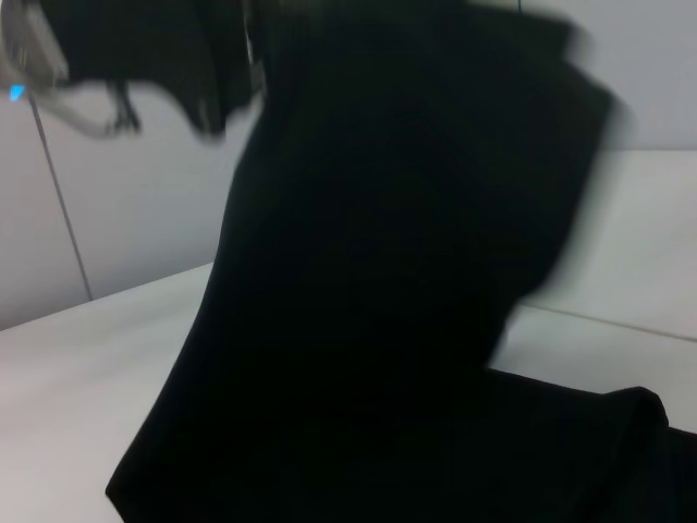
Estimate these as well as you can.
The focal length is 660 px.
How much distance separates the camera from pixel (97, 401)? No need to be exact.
49 cm
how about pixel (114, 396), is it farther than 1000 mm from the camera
no
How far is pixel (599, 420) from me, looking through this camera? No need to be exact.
37 cm
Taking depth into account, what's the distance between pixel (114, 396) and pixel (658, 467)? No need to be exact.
37 cm
